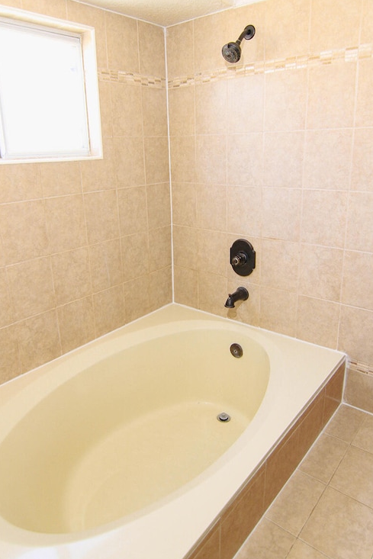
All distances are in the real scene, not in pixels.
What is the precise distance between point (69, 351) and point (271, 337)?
110 cm

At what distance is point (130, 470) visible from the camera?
1.87 metres

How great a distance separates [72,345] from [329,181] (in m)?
1.54

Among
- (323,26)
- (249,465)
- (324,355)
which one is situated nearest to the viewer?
(249,465)

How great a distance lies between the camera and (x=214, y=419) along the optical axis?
2202 mm

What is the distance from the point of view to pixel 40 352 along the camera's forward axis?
6.44 feet

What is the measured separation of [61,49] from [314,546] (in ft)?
7.67

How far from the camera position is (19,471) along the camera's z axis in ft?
5.15

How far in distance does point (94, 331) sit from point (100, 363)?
0.81 feet

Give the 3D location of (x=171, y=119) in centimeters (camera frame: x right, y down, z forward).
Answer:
(-9, -98, 231)

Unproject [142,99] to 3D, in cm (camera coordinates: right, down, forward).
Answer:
(-25, -103, 214)

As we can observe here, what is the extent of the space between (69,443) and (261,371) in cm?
101

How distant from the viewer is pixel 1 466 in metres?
1.49

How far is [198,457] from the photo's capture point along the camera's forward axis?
194 cm

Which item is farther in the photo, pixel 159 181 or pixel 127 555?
pixel 159 181

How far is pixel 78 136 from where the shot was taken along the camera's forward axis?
2022 mm

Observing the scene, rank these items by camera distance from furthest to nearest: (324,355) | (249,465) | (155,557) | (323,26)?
(324,355) > (323,26) > (249,465) > (155,557)

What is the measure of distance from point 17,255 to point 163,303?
1114 millimetres

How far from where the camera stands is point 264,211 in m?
2.07

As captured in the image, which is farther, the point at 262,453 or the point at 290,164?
the point at 290,164

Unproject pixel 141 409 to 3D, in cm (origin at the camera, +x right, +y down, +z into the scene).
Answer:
(-25, 71, 220)

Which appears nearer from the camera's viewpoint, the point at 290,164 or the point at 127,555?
the point at 127,555

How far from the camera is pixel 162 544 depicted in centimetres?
112
